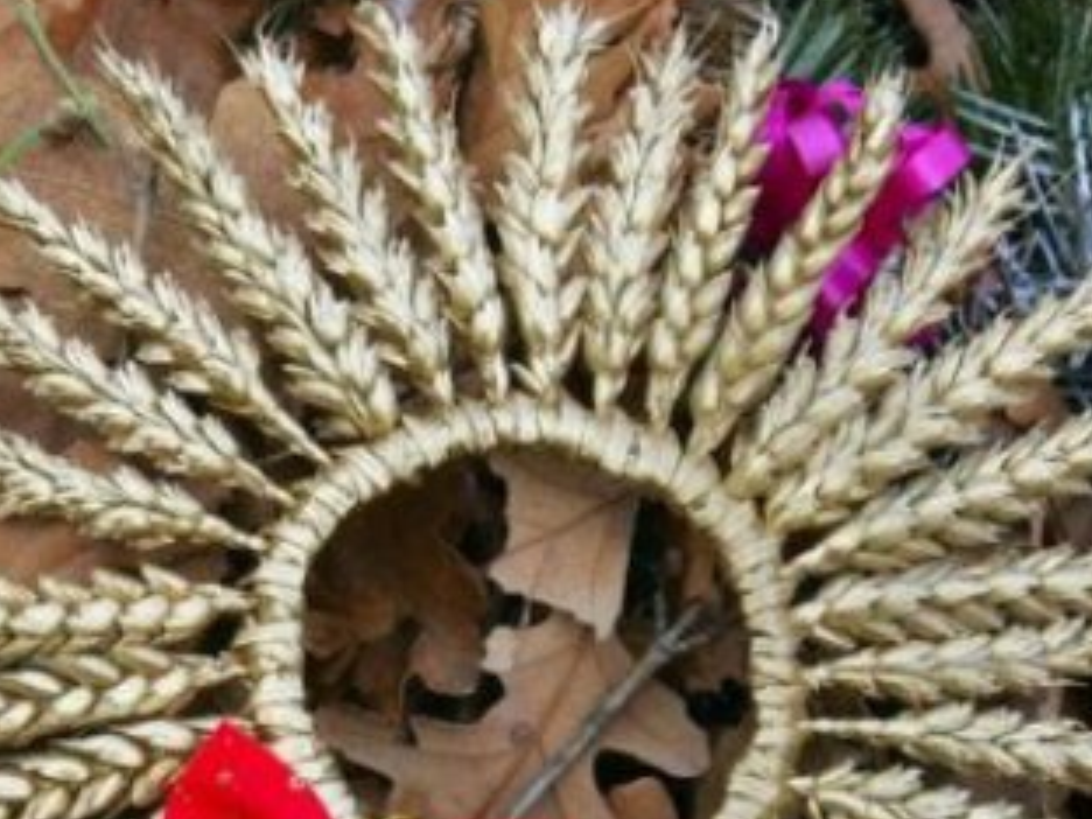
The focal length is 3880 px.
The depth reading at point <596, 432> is 64 cm.
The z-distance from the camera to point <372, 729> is 66 cm.
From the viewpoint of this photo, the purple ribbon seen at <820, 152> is 65 cm away.
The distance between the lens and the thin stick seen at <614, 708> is 65 cm.
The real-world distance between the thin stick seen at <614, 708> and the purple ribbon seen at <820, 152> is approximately 10 cm.
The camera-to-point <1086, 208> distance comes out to 70 cm.
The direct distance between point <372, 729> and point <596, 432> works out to 6 cm.
